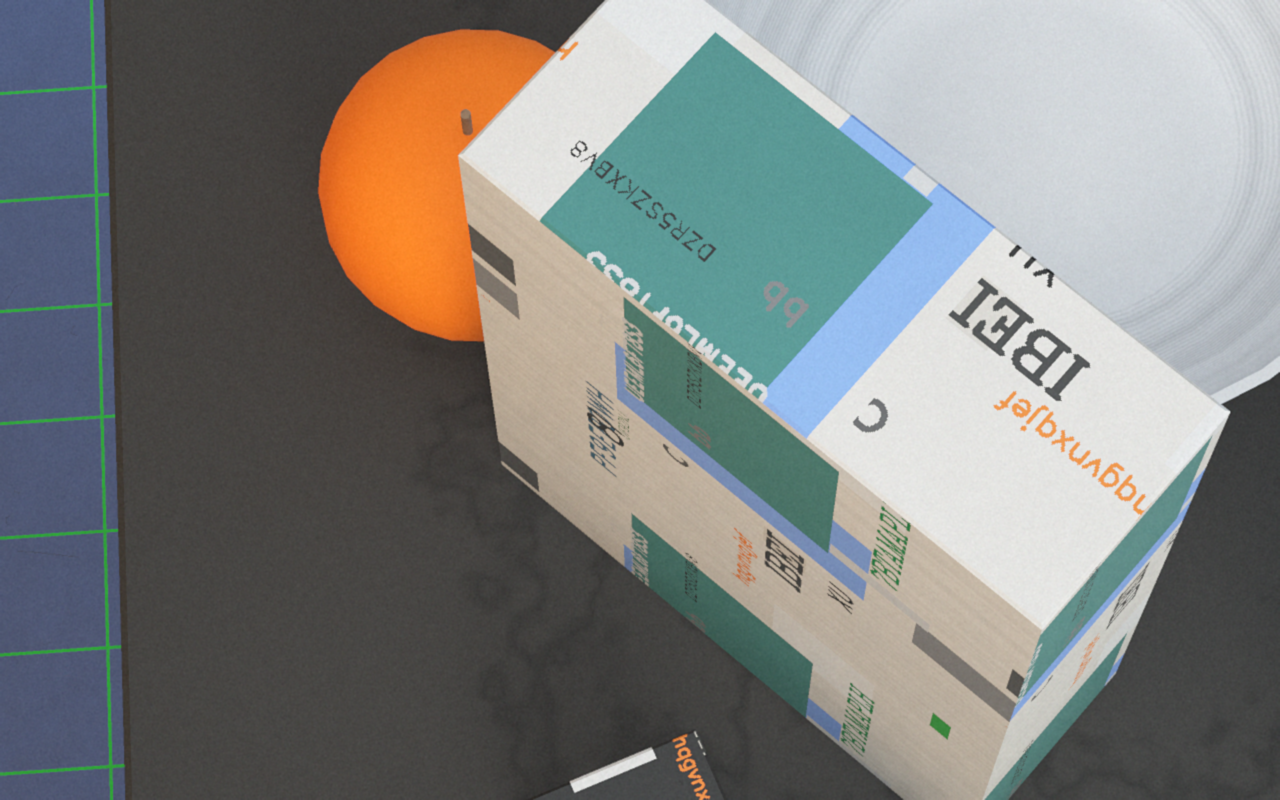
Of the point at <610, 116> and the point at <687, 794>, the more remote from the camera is the point at <687, 794>.
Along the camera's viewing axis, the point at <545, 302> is 31.5 inches out.
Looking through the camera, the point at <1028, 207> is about 38.1 inches away.
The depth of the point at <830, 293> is 29.5 inches.
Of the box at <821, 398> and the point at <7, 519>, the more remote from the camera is the point at <7, 519>.
